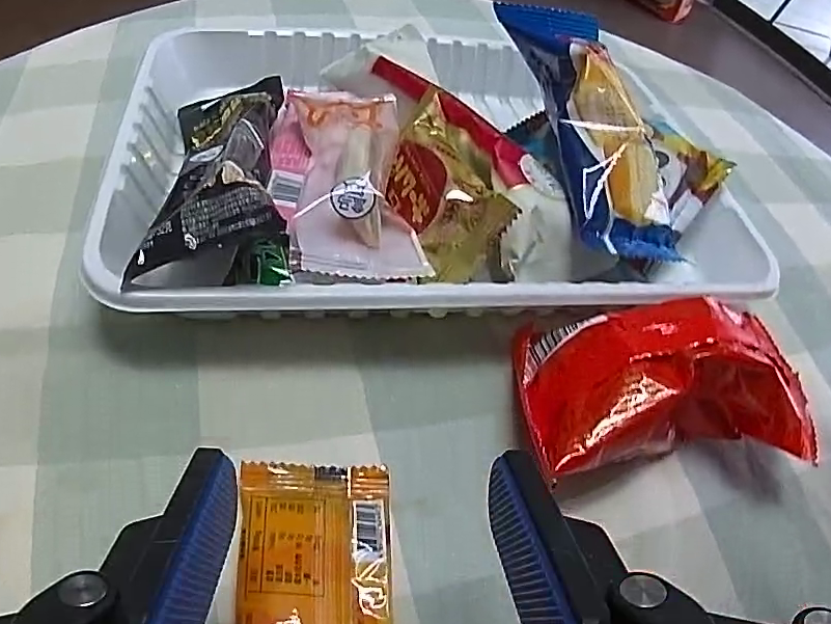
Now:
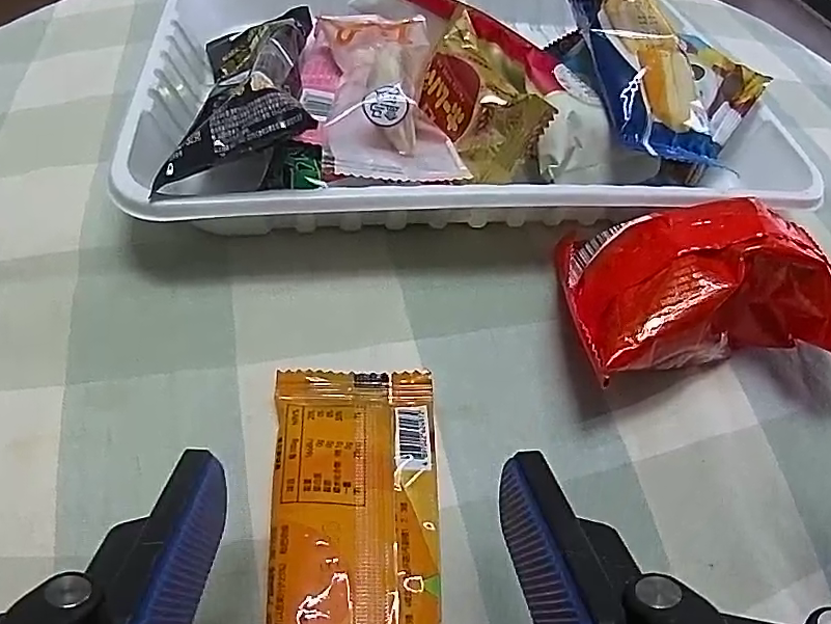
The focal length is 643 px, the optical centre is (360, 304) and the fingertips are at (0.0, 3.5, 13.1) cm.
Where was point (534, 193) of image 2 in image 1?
[494, 293]
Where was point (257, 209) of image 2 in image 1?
[224, 304]
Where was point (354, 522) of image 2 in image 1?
[313, 612]
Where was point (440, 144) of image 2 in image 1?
[404, 236]
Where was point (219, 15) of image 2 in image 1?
[192, 80]
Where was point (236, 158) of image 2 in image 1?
[205, 251]
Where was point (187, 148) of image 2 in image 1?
[157, 238]
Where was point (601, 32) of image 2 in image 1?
[569, 123]
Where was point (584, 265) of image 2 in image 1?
[539, 362]
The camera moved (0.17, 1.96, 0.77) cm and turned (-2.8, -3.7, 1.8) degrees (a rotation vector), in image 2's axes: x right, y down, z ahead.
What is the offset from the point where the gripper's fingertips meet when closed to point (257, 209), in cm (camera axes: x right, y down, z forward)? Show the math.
Match in image 1: (224, 304)
Lens distortion: small
Without the rotation = (224, 304) rotated by (2.8, 3.7, -1.8) degrees = (266, 276)
Shift in y = 276 - 209 = 67 px
Pixels from centre = 276 - 304 = -28 px
Depth = (focal length * move down - pixels from centre * move ahead) / shift = (643 * 1.96 - (-28) * 0.77) / 67 = (1260.28 - (-21.56)) / 67 = 1281.84 / 67 = 19.1 cm
Right of the camera = (x - centre x) * depth / focal length = (257 - 360) * 19.1 / 643 = -3.1 cm
Down from the camera = (y - centre y) * depth / focal length = (209 - 304) * 19.1 / 643 = -2.8 cm
Offset = (right, down, depth) - fingertips = (-3.1, -2.8, 19.1) - (0.0, 3.5, 13.1) = (-3.1, -6.3, 6.0) cm
Between the fingers? no
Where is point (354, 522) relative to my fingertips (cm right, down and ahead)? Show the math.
Match in image 1: (313, 612)
Lens distortion: too large to triangulate
Estimated depth: about 15.0 cm
Right of the camera: about -0.2 cm
Down from the camera: about 5.3 cm
Offset = (right, down, depth) - fingertips = (-0.2, 5.3, 15.0) - (0.0, 3.5, 13.1) = (-0.2, 1.8, 1.9) cm
Between the fingers? no
